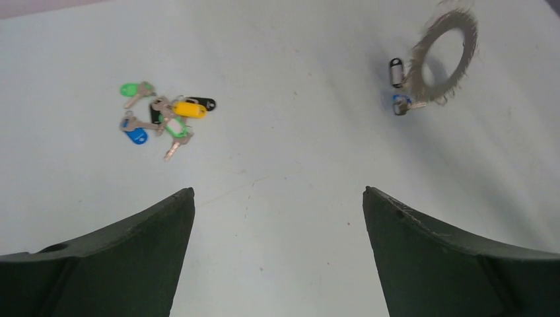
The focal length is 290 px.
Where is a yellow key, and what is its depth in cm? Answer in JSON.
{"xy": [187, 109], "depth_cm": 42.5}
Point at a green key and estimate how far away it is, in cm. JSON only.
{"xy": [129, 88], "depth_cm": 43.3}
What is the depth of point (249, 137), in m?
0.431
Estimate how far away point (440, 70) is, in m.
0.518
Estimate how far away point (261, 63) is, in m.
0.479
